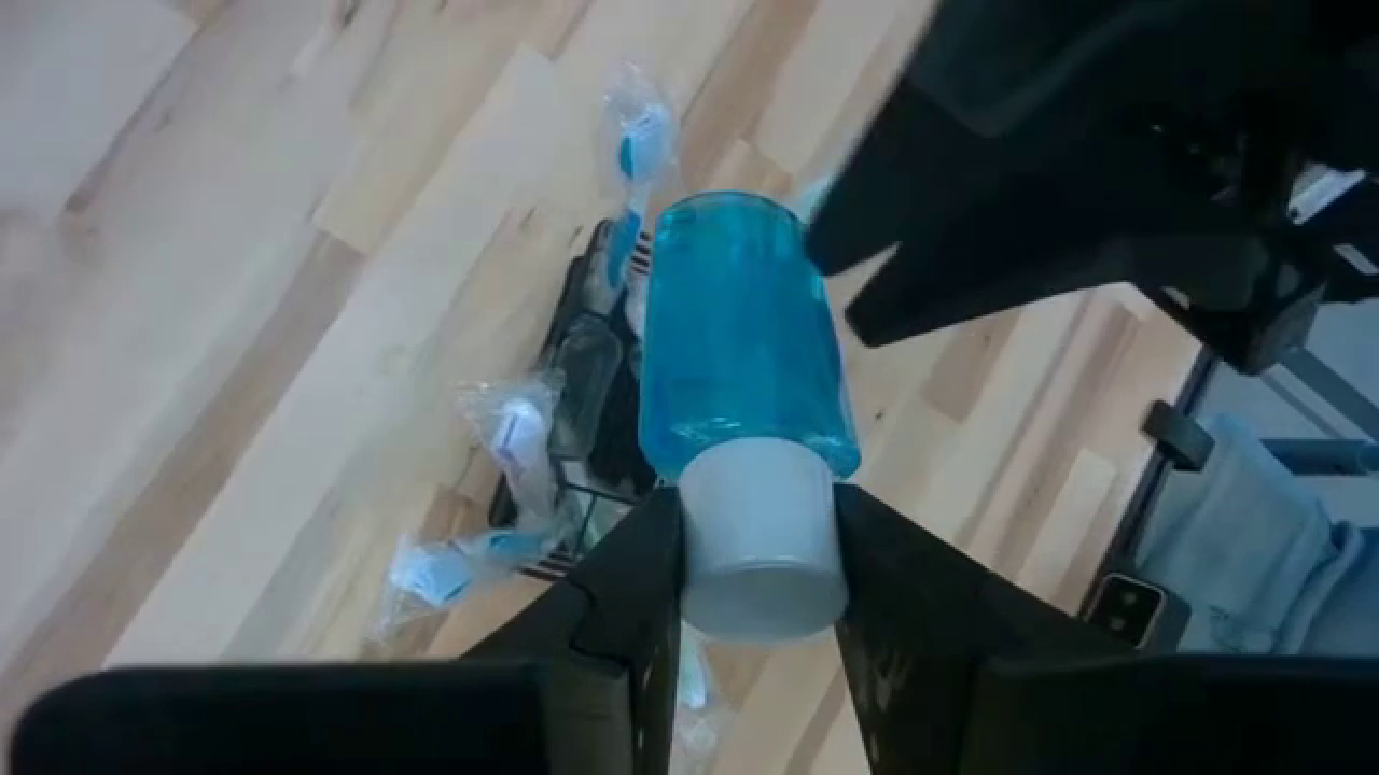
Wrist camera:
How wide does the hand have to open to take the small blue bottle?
1.3 in

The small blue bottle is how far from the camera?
3.9 in

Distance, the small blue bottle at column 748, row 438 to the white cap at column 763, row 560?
0.7 in

